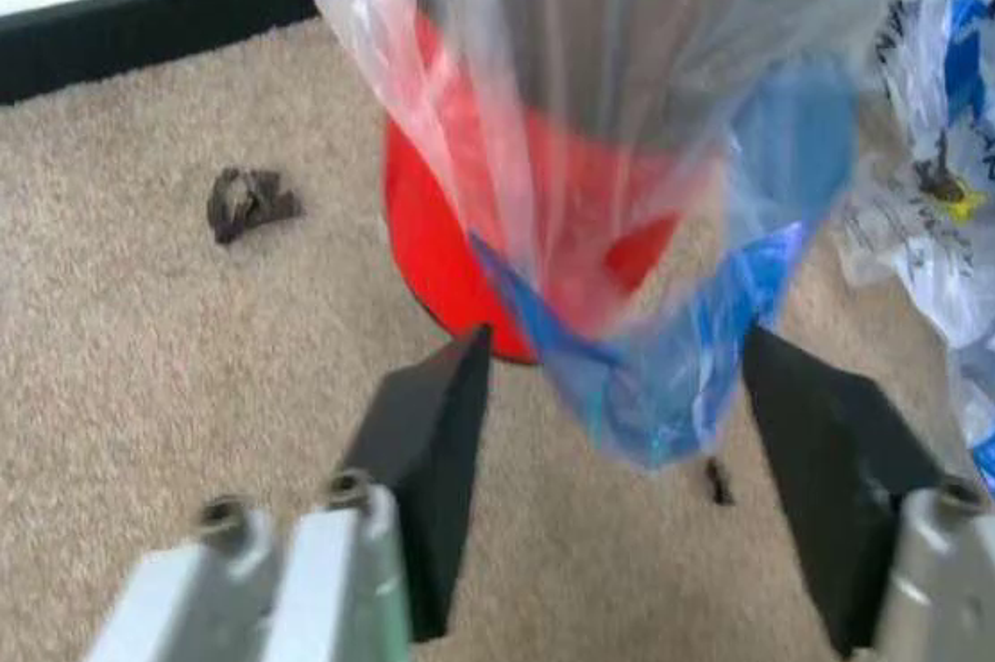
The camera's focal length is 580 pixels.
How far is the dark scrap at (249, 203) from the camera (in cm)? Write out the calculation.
Physical size ≈ 4.6 cm
Endpoints: (236, 169), (258, 224)
Size in the image = √((258 − 236)² + (224 − 169)²) = 59 px
Depth = focal length × physical size ÷ size in the image = 580 × 4.6 ÷ 59 = 45.2 cm
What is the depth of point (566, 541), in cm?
42.1
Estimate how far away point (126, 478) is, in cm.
36.8
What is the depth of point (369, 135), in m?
0.53
